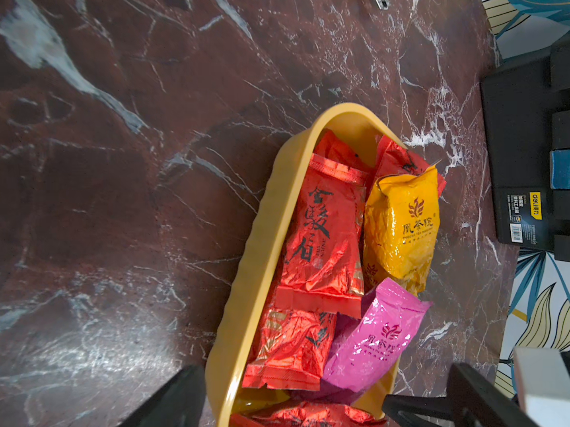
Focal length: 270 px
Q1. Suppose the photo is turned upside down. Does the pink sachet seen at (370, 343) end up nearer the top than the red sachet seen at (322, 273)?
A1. yes

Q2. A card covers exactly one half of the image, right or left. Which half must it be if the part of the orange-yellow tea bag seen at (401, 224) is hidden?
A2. right

